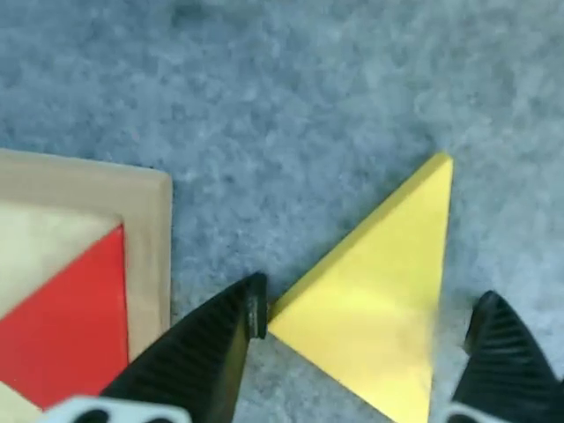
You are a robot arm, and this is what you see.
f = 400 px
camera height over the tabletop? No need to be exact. 4 in
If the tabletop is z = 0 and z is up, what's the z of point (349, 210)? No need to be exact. 0 in
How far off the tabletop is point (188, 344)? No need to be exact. 1 in
